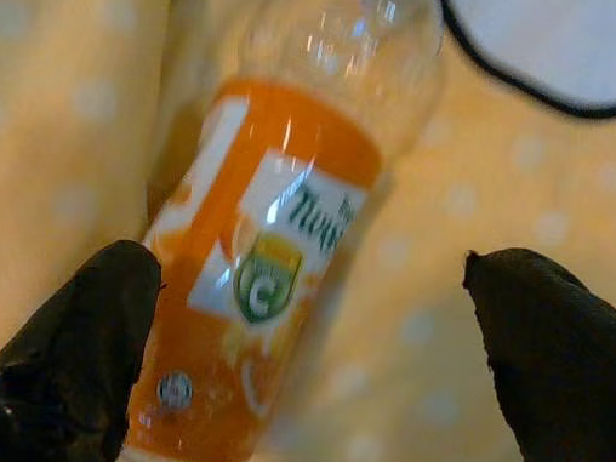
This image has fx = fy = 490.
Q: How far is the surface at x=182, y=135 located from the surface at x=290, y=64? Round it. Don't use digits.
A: four centimetres
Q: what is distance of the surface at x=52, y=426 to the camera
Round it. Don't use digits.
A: six centimetres
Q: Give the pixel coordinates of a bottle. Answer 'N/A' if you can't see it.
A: x=275, y=249
